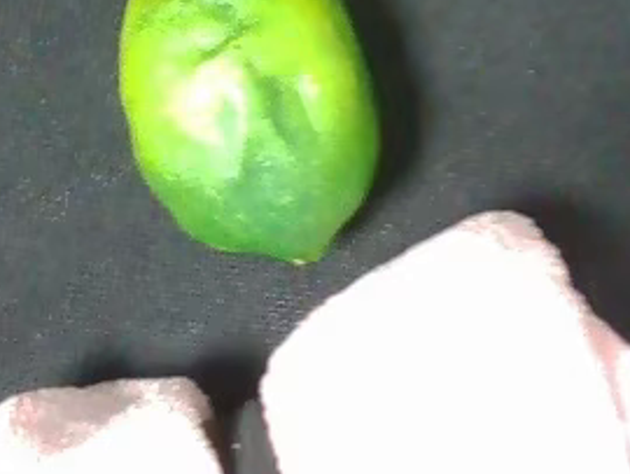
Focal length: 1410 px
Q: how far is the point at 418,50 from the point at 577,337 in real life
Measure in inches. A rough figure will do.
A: 4 inches
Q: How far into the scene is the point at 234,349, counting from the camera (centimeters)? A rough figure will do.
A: 39 centimeters
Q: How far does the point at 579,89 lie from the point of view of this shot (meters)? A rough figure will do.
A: 0.39 meters
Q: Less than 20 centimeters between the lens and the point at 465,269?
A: No
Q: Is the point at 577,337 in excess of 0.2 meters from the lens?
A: Yes
